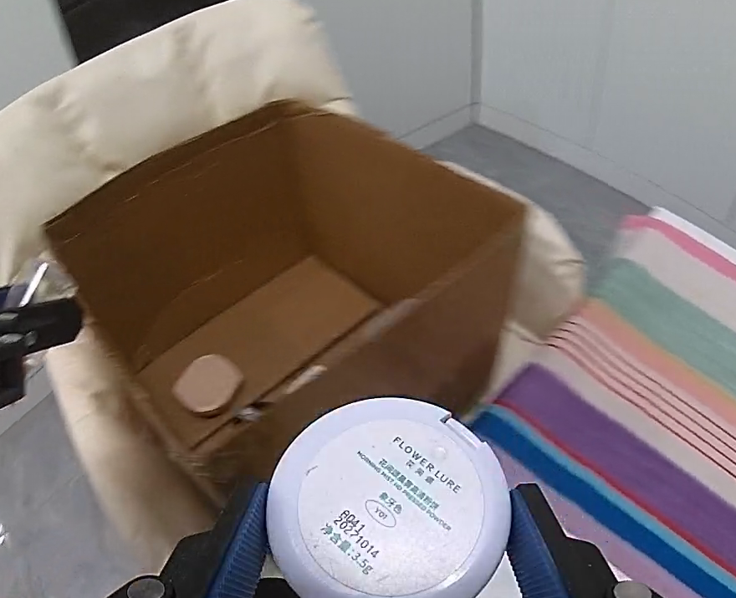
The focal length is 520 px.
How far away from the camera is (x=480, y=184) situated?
36.6cm

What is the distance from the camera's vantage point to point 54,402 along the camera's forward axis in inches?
41.12

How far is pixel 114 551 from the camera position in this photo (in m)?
0.80

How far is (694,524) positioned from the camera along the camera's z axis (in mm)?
334

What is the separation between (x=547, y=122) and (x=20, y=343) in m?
1.56

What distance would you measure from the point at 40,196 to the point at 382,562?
54.3 cm

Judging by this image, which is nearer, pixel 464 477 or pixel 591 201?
pixel 464 477

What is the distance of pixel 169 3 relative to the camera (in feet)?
2.73

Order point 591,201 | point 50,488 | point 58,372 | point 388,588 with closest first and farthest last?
1. point 388,588
2. point 58,372
3. point 50,488
4. point 591,201

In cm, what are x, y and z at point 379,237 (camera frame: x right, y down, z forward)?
(1.1, -6.1, 50.8)

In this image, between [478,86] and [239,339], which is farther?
[478,86]

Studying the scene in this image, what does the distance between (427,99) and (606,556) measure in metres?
1.40

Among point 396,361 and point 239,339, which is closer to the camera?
point 396,361

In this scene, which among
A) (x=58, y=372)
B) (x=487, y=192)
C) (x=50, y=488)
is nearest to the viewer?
(x=487, y=192)

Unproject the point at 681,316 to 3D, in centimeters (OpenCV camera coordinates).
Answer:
(33.3, 1.0, 48.0)

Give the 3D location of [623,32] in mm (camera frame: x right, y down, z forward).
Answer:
(633, -701, 1073)

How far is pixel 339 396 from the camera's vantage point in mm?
284

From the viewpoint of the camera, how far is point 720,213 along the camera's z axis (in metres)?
1.12

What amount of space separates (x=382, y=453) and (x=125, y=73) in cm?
59.2

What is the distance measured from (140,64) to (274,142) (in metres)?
0.21

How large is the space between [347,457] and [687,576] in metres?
0.37

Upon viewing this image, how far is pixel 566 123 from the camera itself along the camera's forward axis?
4.554 ft

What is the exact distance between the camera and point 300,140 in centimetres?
51.6
